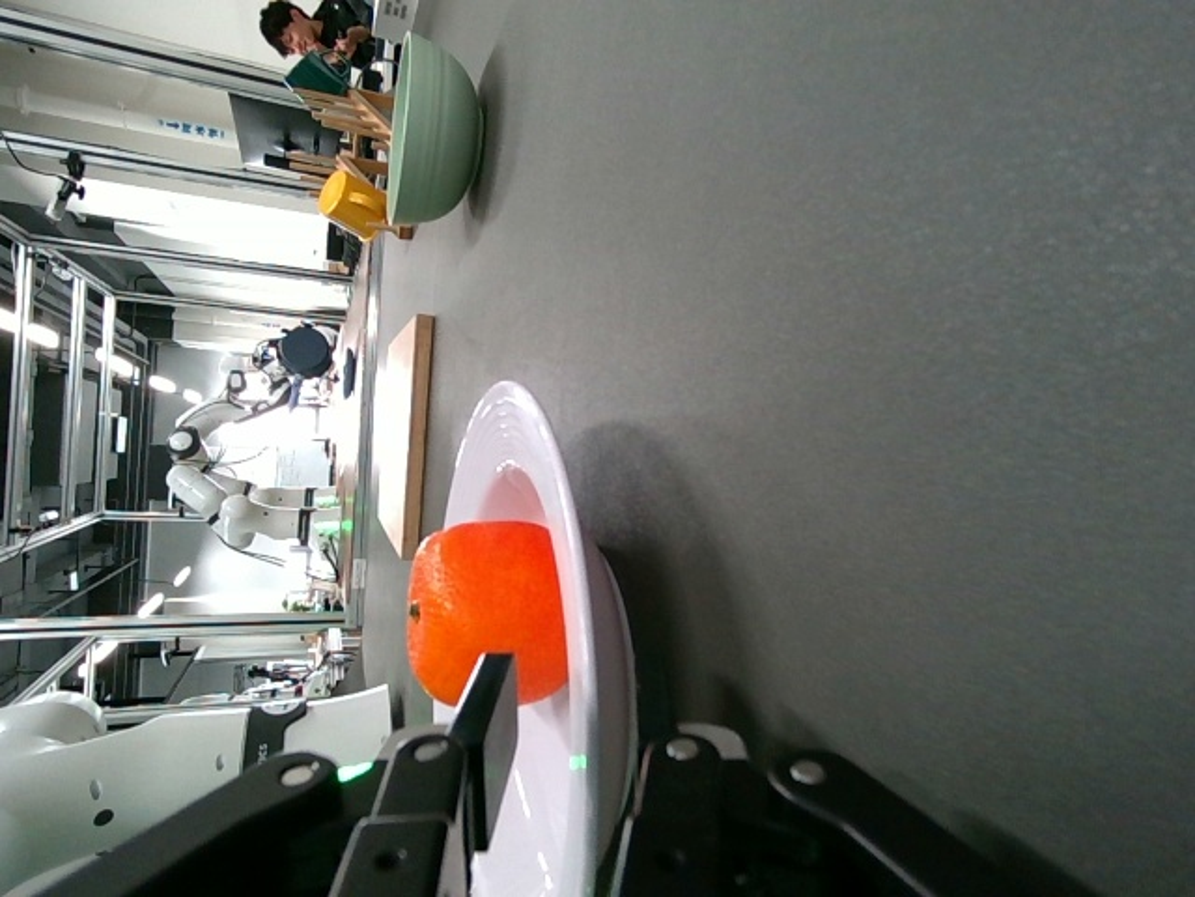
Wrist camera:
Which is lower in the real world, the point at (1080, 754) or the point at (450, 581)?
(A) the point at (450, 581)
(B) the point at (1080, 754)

B

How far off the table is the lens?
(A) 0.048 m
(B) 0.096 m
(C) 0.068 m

B

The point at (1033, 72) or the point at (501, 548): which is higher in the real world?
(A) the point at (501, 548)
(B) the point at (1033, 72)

A

